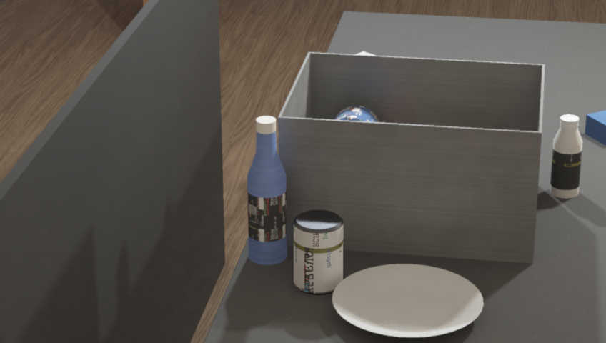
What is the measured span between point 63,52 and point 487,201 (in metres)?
3.18

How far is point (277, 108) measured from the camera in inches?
188.77

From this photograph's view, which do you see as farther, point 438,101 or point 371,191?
point 438,101

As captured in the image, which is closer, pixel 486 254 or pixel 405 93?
pixel 486 254

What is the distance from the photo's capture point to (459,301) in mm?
2231

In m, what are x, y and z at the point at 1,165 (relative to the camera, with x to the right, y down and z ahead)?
(-0.871, -0.018, 4.393)

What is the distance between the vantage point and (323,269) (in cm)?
224.9

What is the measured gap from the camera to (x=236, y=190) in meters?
4.23

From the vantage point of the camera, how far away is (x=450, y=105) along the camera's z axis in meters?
2.59

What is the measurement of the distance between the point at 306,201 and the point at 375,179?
0.12 meters

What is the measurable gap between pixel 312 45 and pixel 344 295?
316.3 centimetres

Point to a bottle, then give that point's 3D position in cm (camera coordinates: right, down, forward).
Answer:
[266, 199], at (-5.5, 4.2, 231.2)

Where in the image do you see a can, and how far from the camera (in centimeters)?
[318, 251], 223.6 centimeters

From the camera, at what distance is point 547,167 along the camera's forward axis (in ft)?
8.84

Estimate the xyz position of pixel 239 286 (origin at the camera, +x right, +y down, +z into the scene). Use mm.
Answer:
(-95, 174, 2294)

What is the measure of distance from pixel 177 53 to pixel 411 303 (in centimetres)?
111.7

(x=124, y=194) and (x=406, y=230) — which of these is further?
(x=124, y=194)

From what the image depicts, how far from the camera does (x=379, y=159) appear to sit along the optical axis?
233.1 centimetres

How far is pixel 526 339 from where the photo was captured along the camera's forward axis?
215.2 cm
